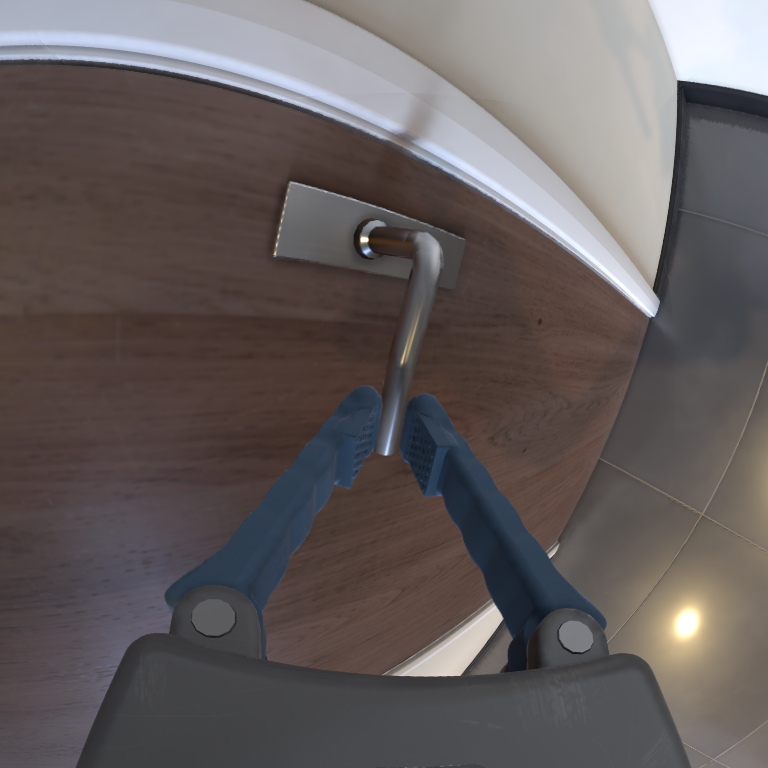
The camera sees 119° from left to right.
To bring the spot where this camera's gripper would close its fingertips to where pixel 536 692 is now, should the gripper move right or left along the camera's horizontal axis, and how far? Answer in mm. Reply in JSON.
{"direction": "right", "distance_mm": 21}

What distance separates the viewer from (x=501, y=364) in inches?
14.69

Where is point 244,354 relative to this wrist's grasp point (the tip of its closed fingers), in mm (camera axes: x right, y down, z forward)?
(-80, -33, 18)

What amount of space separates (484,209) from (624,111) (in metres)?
0.427

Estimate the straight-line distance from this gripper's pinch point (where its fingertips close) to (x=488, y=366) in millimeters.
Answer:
210

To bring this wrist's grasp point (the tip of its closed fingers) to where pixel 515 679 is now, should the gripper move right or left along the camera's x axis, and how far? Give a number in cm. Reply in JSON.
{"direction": "right", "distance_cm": 1.9}

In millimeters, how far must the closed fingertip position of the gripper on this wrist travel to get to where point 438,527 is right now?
304

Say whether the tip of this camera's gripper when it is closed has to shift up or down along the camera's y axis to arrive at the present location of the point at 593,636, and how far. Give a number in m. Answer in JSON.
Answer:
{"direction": "down", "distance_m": 0.039}

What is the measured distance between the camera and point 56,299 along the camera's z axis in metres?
0.118

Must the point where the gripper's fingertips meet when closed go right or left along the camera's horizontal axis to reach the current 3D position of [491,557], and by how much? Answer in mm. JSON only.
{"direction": "right", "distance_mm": 29}

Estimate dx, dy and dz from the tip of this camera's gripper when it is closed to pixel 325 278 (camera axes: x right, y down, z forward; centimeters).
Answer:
(-3.8, -7.9, 3.3)

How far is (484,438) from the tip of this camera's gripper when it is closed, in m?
0.264

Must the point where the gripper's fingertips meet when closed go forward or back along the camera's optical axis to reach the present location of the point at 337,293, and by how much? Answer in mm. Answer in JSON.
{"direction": "forward", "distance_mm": 42}

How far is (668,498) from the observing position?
827 millimetres

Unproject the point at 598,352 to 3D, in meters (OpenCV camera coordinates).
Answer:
(0.390, -0.057, 0.596)

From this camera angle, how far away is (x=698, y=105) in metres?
0.605

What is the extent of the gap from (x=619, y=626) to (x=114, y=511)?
4.657 feet

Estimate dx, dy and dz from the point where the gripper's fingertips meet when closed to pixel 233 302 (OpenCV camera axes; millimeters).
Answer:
(-82, -60, 3)

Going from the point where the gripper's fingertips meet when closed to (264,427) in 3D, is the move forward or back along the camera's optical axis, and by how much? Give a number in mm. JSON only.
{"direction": "forward", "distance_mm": 44}

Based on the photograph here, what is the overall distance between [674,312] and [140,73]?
1.172 m
